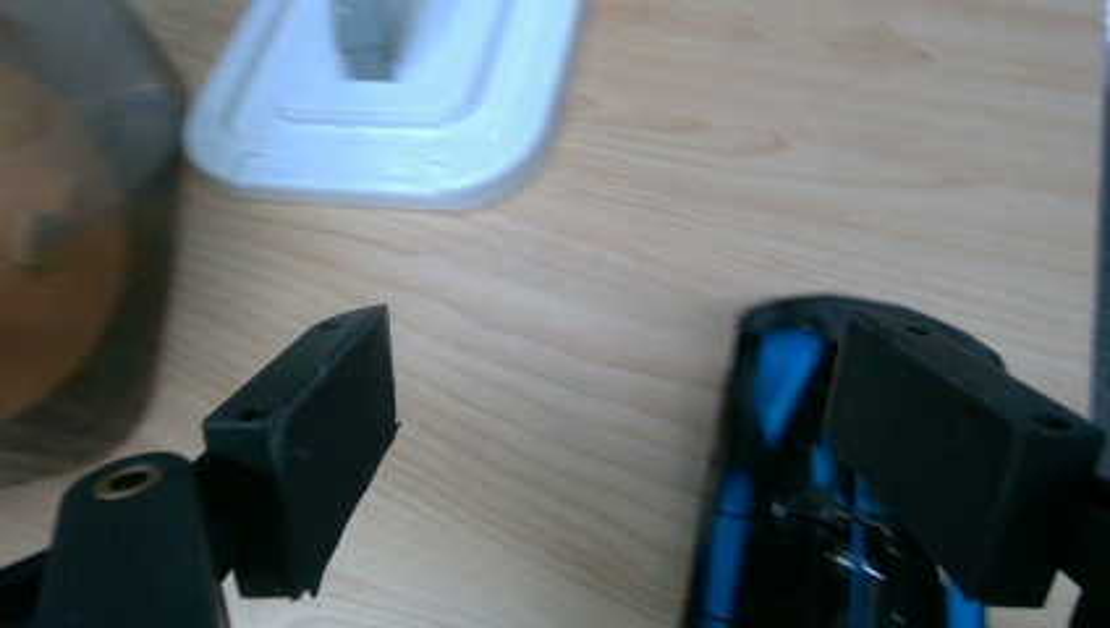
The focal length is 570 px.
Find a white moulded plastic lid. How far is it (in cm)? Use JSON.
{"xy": [414, 132], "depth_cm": 24.1}
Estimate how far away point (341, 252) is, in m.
0.228
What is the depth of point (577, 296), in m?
0.207
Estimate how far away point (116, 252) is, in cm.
20.6
